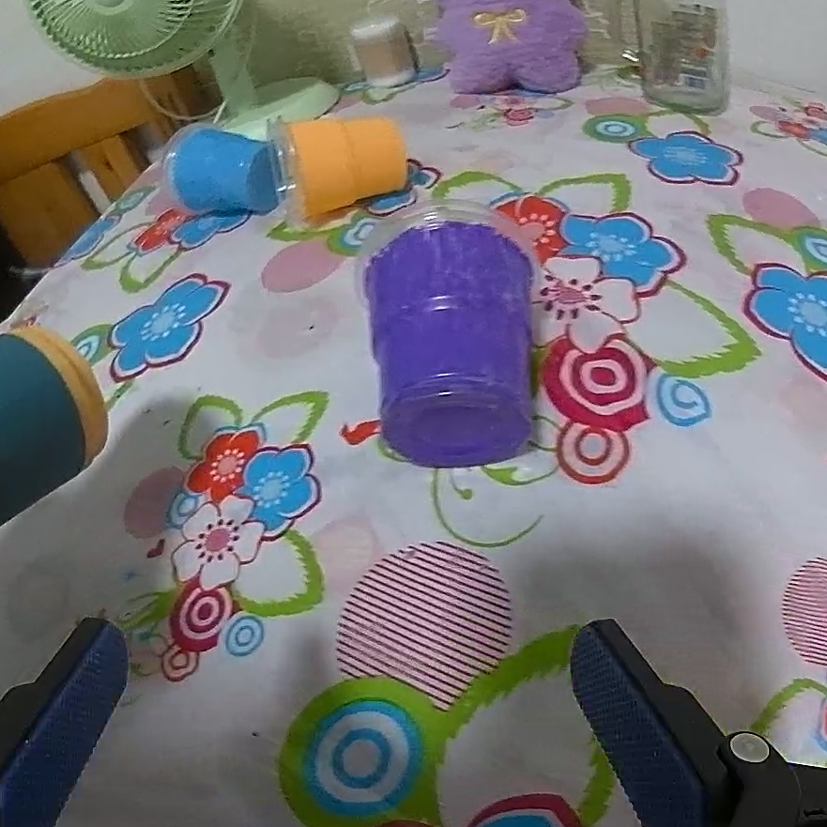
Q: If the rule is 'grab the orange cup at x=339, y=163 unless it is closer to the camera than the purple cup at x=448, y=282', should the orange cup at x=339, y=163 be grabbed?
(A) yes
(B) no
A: A
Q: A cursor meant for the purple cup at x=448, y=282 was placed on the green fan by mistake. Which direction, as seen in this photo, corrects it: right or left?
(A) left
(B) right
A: B
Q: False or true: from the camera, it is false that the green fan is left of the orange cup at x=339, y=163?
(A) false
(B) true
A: A
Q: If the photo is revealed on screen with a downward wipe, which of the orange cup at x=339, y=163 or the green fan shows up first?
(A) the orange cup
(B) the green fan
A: B
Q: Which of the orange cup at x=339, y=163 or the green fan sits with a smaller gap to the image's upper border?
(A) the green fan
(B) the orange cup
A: A
